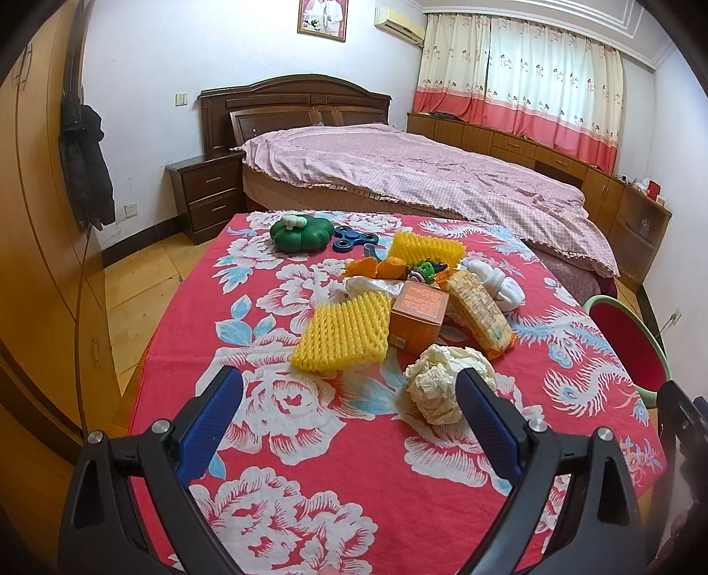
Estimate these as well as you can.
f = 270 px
Tell me the distance from the camera to the surface at (387,87).
a) 4.96 m b) 2.44 m c) 3.48 m
Answer: b
the depth at the surface at (508,113)?
a) 2.28 m b) 3.32 m
Answer: a
the depth at the surface at (442,112)?
a) 2.67 m b) 1.24 m
Answer: a
Which is the far one, the surface at (425,318) or the surface at (168,278)?
a) the surface at (168,278) b) the surface at (425,318)
Answer: a
How distant is the surface at (544,191) from the surface at (387,87)?
a) 3.99 m b) 2.31 m c) 6.88 m
Answer: b
Let me know the depth of the surface at (544,191).
a) 7.13 m b) 3.85 m c) 1.12 m d) 2.08 m
Answer: c
I want to know how far the surface at (367,169) is from the camera.
a) 0.24 m b) 1.07 m c) 0.51 m
Answer: b
Report the point-to-point distance between the surface at (442,112) and the surface at (168,278).
a) 3.33 m b) 6.02 m
Answer: a
